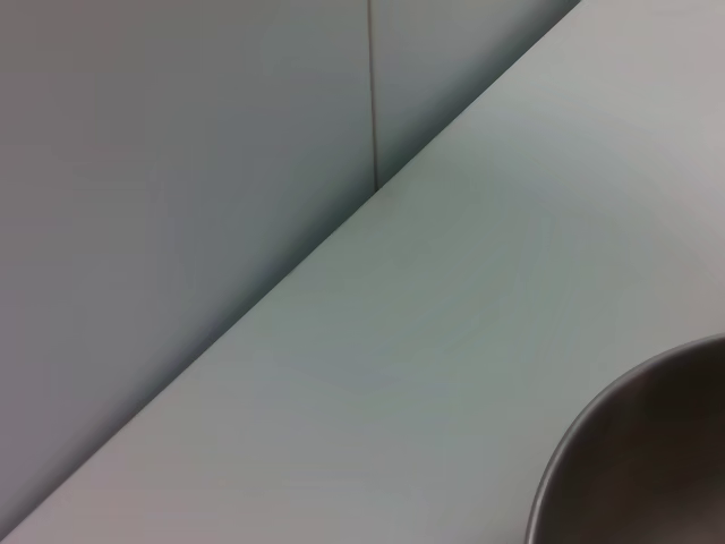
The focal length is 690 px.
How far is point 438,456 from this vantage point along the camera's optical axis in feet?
1.028

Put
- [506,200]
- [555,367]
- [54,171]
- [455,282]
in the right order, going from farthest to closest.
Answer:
[506,200] → [455,282] → [555,367] → [54,171]

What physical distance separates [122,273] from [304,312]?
10.4 cm

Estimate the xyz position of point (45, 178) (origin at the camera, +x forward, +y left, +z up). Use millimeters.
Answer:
(251, 111, 35)

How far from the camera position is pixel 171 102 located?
286mm

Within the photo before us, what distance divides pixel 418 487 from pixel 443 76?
29.4 centimetres

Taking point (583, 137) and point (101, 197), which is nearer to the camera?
point (101, 197)

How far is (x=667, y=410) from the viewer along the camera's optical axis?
244 mm

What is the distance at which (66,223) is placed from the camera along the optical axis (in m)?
0.267

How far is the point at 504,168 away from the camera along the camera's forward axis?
1.460ft

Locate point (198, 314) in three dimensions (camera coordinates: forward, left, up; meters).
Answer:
(0.361, 0.082, -0.021)

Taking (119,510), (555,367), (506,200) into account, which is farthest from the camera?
(506,200)

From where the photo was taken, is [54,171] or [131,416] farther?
[131,416]

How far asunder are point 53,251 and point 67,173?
0.103ft

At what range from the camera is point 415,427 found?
32.4 cm

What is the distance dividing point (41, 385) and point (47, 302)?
0.133 feet

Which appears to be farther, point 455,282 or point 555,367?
point 455,282

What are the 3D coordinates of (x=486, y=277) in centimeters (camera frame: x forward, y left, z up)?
(38.4, -7.3, -0.1)

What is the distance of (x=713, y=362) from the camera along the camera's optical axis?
0.792ft

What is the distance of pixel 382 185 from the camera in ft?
1.537

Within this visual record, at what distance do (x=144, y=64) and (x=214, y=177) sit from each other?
2.80 inches

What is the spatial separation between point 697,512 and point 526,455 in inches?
2.92

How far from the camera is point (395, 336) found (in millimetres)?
361
